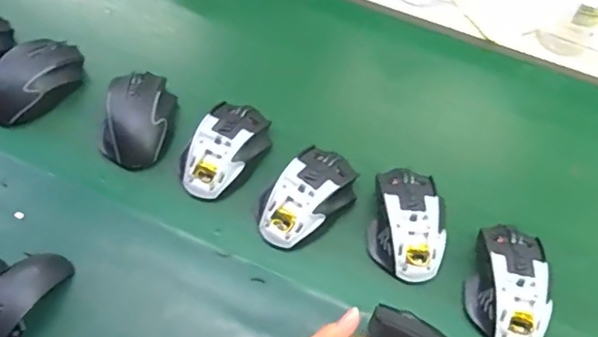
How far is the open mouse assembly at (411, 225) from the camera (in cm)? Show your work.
Edge pixels: (407, 168), (407, 282)
Physical size ~ 11.1 cm
Size in the image = 282 - 168 = 114 px
Focal length ~ 550 px
Depth = focal length * physical size / size in the image = 550 * 11.1 / 114 = 53.6 cm
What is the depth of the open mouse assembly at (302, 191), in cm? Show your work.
Edge pixels: (259, 232), (347, 160)
Physical size ~ 11.3 cm
Size in the image = sqrt((347 - 259)**2 + (232 - 160)**2) = 114 px
Depth = focal length * physical size / size in the image = 550 * 11.3 / 114 = 54.5 cm
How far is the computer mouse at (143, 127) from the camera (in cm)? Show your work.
Edge pixels: (137, 73), (137, 170)
Physical size ~ 10.4 cm
Size in the image = 170 - 73 = 97 px
Depth = focal length * physical size / size in the image = 550 * 10.4 / 97 = 59.0 cm
